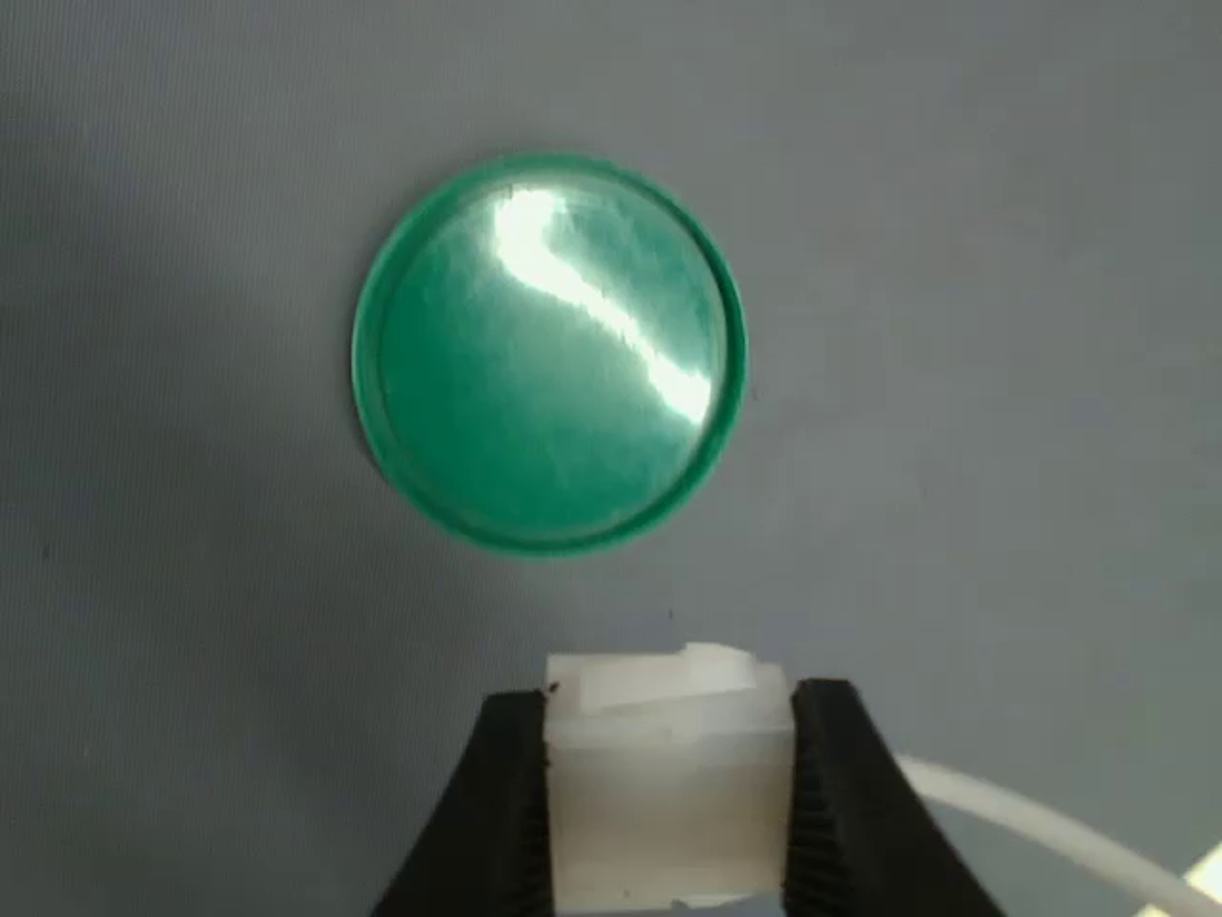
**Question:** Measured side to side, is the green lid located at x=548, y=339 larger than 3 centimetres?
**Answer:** Yep.

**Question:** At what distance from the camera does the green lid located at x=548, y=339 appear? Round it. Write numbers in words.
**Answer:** Twenty-six centimetres.

